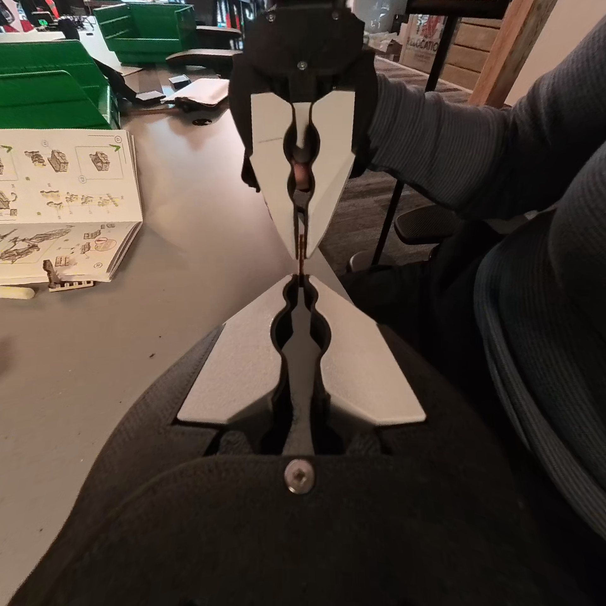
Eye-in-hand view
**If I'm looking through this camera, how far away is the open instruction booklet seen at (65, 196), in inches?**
The open instruction booklet seen at (65, 196) sits about 10.4 in away.

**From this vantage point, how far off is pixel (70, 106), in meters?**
Maybe 0.291 m.

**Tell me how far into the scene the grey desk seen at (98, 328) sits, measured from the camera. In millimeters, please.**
194 mm or so.

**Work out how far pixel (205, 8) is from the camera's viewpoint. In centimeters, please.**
Somewhere near 150.1 cm.

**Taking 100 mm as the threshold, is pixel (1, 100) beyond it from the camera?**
Yes

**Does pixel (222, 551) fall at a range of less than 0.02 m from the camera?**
No

